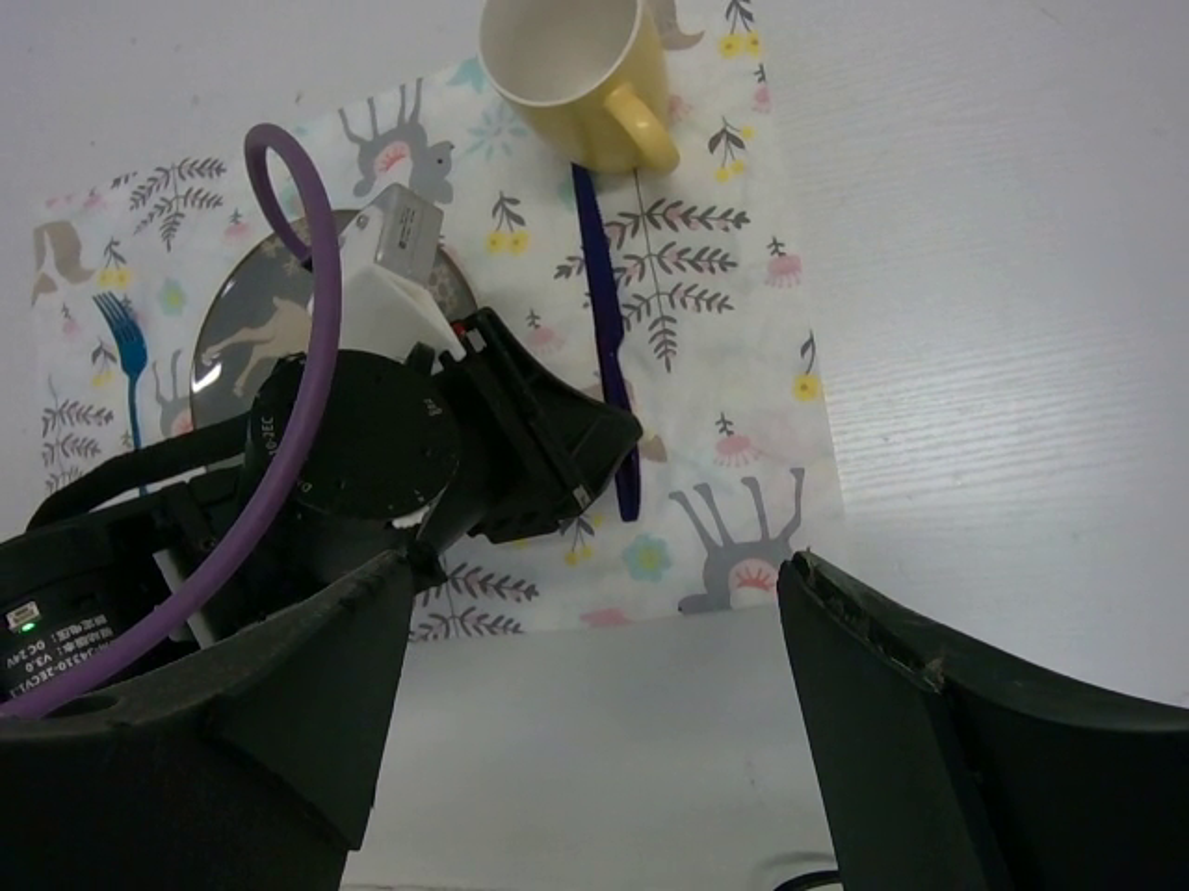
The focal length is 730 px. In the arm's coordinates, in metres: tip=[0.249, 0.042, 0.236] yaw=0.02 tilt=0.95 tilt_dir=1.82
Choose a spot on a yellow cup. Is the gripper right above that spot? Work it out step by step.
Yellow cup: at (576, 65)
Spot straight below the gripper: (743, 528)
Offset right in the picture ≈ -0.076 m
Offset up in the picture ≈ 0.245 m
Picture right, in the arm's axes = (cos(yaw), sin(yaw)) = (cos(0.02), sin(0.02)) = (1.000, 0.020)
Picture up, in the arm's axes = (-sin(yaw), cos(yaw)) = (-0.020, 1.000)
Move = offset right · picture right + offset up · picture up = -0.076 · (1.000, 0.020) + 0.245 · (-0.020, 1.000) = (-0.081, 0.243) m
Goal = tip + move = (0.249, 0.042) + (-0.081, 0.243) = (0.168, 0.285) m
Distance to move = √((-0.081)² + 0.243²) = 0.256 m
Lined up (within 0.02 m)? 0.256 ≥ 0.02, so no
